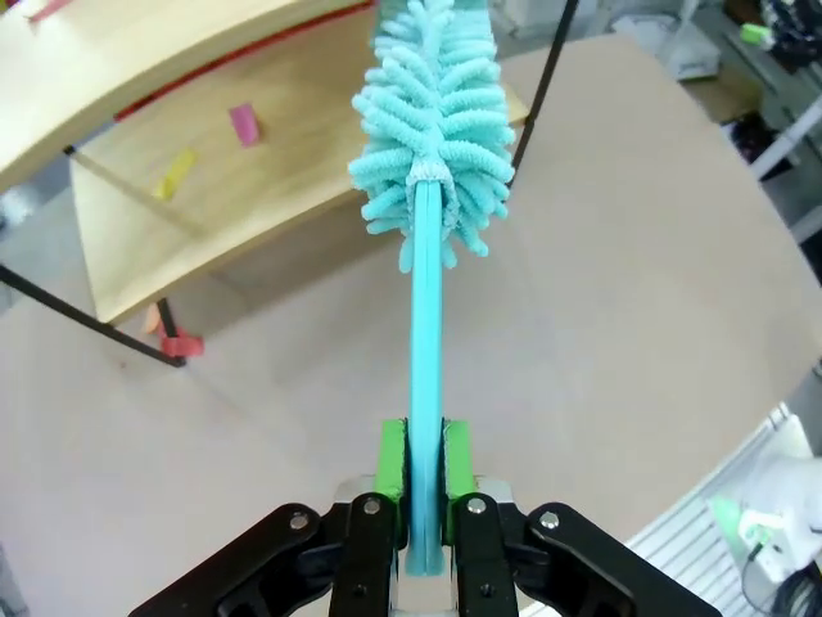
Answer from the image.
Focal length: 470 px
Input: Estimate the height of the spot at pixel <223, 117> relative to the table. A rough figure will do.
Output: 16 cm.
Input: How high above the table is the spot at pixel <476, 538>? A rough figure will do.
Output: 36 cm.
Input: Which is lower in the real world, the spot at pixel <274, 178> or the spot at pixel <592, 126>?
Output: The spot at pixel <592, 126>.
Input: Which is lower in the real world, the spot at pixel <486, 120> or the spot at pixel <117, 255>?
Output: The spot at pixel <117, 255>.
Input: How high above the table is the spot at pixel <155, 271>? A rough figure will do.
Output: 16 cm.
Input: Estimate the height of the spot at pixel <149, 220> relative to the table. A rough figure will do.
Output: 16 cm.
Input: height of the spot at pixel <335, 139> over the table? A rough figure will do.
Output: 16 cm.
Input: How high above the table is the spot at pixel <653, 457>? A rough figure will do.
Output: 0 cm.
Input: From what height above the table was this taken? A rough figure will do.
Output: 46 cm.
